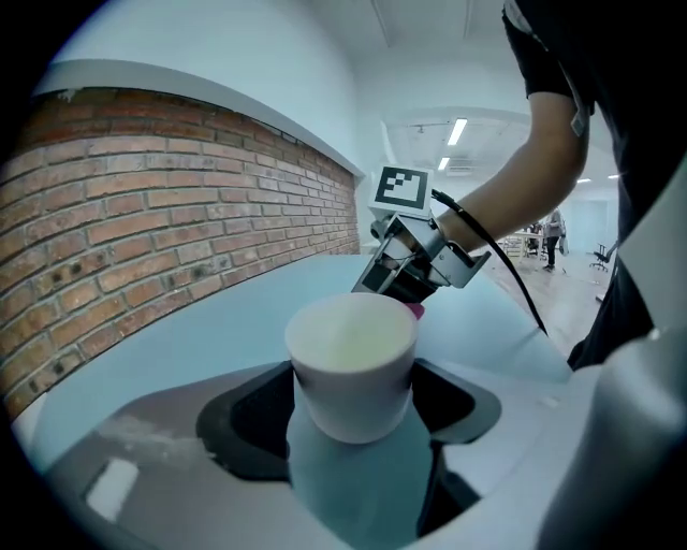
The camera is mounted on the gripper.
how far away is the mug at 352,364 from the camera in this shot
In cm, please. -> 8.1
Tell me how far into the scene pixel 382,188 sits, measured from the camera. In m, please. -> 0.159
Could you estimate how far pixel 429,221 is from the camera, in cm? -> 14.9
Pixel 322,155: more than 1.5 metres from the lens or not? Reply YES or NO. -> NO
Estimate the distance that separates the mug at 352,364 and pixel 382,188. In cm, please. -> 16.8
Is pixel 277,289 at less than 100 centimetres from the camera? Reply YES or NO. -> YES
